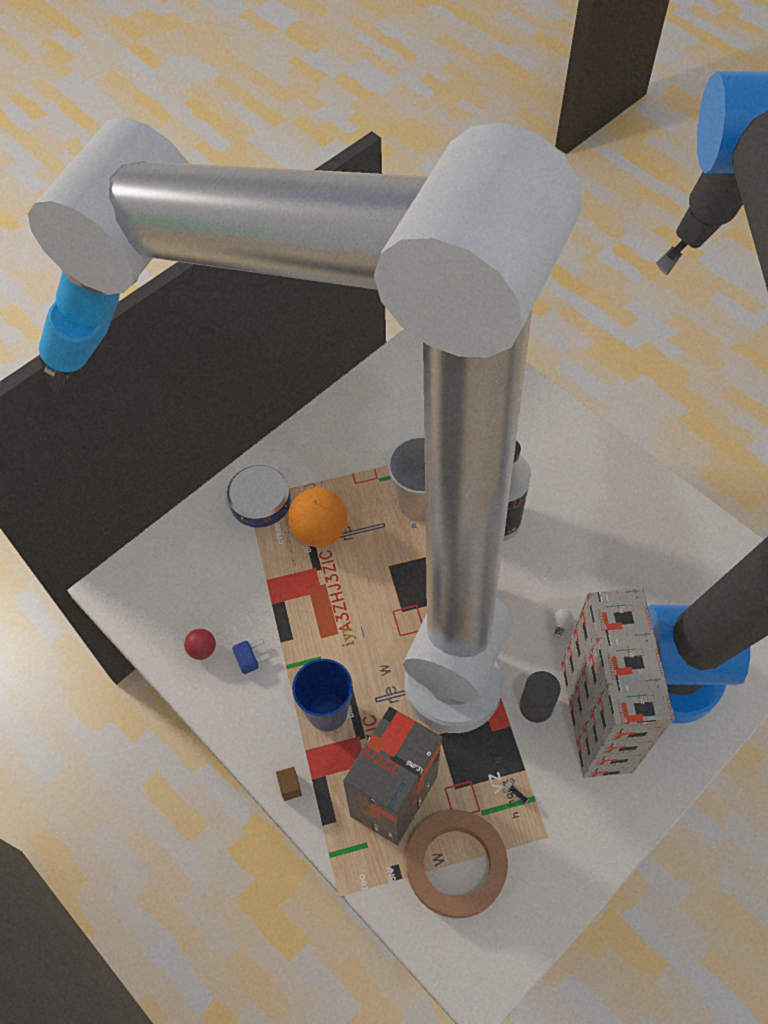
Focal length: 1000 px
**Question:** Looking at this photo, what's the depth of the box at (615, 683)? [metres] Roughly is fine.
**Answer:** 1.03

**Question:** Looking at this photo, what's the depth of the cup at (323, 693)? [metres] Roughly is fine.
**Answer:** 1.25

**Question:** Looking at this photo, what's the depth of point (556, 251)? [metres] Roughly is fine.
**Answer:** 0.59

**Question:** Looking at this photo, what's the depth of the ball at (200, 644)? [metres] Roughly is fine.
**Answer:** 1.25

